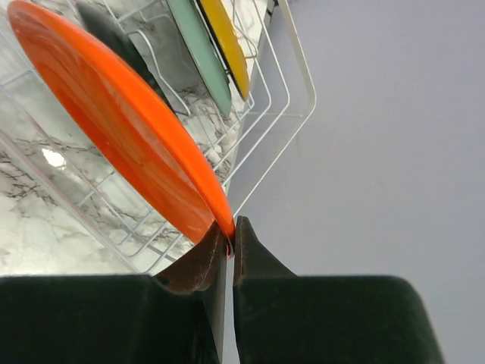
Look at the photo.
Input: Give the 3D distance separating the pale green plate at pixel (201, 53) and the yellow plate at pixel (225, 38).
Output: Roughly 1.3 in.
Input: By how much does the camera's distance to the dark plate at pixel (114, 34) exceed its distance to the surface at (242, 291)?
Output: Roughly 9.3 in.
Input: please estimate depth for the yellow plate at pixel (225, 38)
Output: Roughly 10.4 in.
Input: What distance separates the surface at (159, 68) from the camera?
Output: Roughly 13.6 in.
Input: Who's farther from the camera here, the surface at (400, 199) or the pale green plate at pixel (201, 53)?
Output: The surface at (400, 199).
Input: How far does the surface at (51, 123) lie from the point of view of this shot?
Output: Roughly 10.6 in.
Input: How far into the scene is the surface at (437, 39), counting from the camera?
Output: Roughly 13.9 in.
